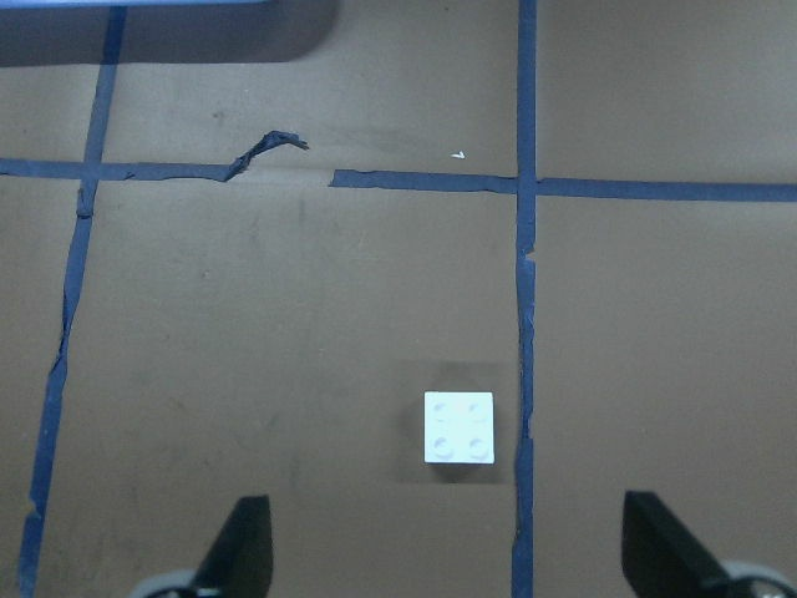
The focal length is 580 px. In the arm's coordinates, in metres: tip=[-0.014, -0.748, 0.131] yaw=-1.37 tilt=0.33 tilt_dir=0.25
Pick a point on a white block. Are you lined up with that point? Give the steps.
White block: at (457, 417)
Where the gripper would land: (433, 477)
Error right in the picture: about 0.012 m
Error up in the picture: about 0.027 m
Picture right, in the arm's axes = (cos(yaw), sin(yaw)) = (cos(-1.37), sin(-1.37)) = (0.199, -0.980)
Picture up, in the arm's axes = (-sin(yaw), cos(yaw)) = (0.980, 0.199)
Move = error right * picture right + error up * picture up = 0.012 * (0.199, -0.980) + 0.027 * (0.980, 0.199) = (0.029, -0.006) m
New position = tip + move = (-0.014, -0.748) + (0.029, -0.006) = (0.015, -0.754) m
Distance to move = sqrt(0.029^2 + (-0.006)^2) = 0.030 m
Lined up (within 0.02 m)? 0.030 >= 0.02, so no
